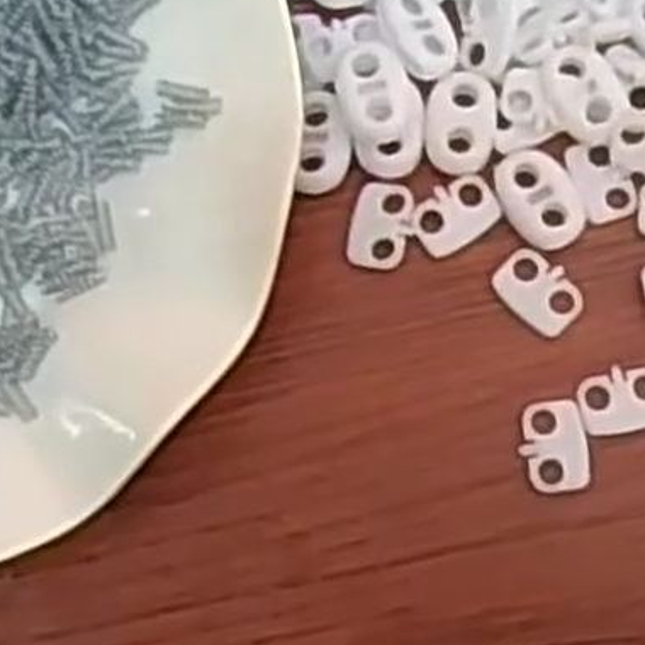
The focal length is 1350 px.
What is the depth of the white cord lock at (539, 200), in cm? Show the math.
Edge pixels: (514, 152), (562, 249)
Actual size ≈ 2.3 cm
Size in the image = sqrt((562 - 514)^2 + (249 - 152)^2) = 108 px
Distance = focal length * actual size / size in the image = 1350 * 2.3 / 108 = 28.7 cm
